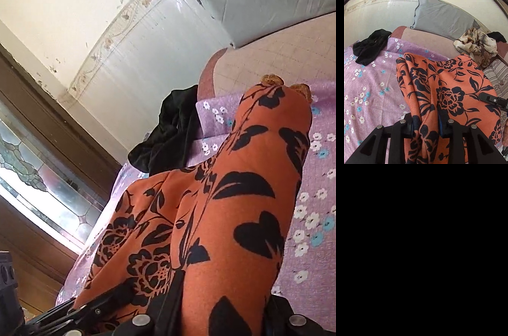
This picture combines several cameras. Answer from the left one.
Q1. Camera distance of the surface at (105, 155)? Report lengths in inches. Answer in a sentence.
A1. Looking through the camera, the surface at (105, 155) is about 55.0 in away.

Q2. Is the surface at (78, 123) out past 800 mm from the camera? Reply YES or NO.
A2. YES

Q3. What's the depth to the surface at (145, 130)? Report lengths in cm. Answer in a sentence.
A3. Measured from the camera, the surface at (145, 130) is 130.6 cm away.

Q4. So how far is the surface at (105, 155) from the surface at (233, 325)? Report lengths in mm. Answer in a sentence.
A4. The vector from the surface at (105, 155) to the surface at (233, 325) has a length of 1401 mm.

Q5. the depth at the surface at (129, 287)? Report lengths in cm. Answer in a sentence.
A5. The camera is separated from the surface at (129, 287) by 18.5 cm.

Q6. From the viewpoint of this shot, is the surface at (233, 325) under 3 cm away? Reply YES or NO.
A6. NO

